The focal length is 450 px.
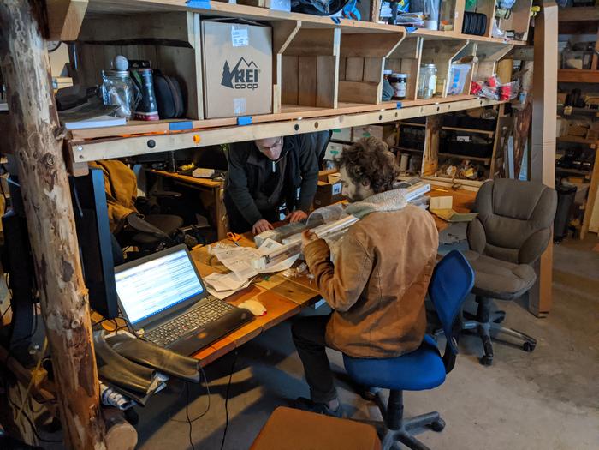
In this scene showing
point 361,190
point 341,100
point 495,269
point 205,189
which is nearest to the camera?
point 361,190

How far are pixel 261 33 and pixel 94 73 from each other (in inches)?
26.7

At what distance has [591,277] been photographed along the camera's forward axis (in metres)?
3.90

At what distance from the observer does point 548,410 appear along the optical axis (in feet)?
7.87

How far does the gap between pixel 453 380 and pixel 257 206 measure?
156cm

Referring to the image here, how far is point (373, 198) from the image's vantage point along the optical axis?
1.77m

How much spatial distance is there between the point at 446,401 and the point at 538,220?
133cm

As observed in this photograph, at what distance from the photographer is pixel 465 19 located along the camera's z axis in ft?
8.80

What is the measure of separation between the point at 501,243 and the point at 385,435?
163cm

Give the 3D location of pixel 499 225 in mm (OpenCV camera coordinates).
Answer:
(1368, 0, 3090)

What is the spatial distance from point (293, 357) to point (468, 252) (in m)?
1.39

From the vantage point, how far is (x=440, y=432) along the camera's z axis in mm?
2244

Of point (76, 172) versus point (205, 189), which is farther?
point (205, 189)

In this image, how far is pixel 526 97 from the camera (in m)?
3.55

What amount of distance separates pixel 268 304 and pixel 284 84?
1.06 meters

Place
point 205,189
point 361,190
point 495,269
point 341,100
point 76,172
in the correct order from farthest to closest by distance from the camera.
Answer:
point 205,189, point 495,269, point 341,100, point 361,190, point 76,172

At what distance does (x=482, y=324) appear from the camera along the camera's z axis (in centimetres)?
296

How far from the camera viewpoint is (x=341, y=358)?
279 centimetres

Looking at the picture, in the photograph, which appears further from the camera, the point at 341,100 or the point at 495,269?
the point at 495,269

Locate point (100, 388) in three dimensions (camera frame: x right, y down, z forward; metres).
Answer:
(-0.57, 0.47, 1.30)

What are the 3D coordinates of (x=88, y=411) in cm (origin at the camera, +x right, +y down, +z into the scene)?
(-59, 52, 127)

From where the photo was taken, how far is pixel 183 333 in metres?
1.63

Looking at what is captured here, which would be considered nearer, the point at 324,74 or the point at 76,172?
the point at 76,172
